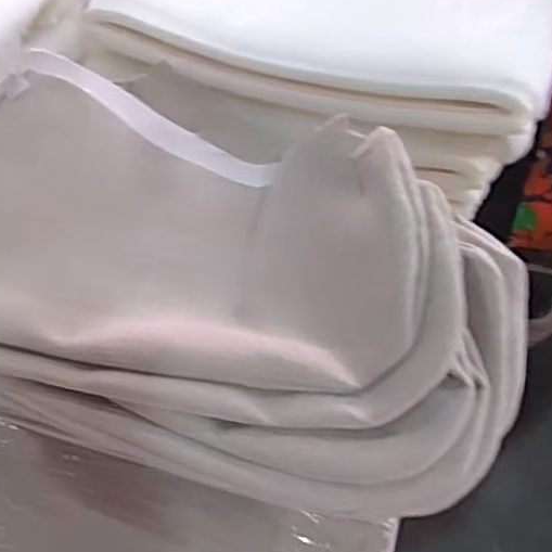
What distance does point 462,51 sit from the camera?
0.654m

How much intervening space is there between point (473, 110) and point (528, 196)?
23.63 inches

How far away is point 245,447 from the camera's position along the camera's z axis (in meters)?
0.467

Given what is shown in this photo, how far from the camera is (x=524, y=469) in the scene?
4.536ft

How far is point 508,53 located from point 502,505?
1.011 m

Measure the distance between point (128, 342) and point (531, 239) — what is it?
0.947 meters

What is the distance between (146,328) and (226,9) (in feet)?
1.226

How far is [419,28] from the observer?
67.5cm

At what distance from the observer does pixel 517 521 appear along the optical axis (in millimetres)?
1364

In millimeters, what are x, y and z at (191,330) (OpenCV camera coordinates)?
(-62, 40, 492)

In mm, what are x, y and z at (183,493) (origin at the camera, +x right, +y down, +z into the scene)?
(-83, 195, 600)

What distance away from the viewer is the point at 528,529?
4.440 feet

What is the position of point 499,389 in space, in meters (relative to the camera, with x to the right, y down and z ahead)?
(0.153, 0.080, 0.488)

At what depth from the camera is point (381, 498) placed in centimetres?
45.4

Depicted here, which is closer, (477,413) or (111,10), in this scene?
(477,413)

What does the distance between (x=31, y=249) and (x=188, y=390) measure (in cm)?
16.5

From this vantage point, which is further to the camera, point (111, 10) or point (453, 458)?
point (111, 10)

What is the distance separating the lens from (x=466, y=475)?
47.0 cm

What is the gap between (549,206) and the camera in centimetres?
120.6

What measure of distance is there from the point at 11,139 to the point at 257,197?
21.6cm
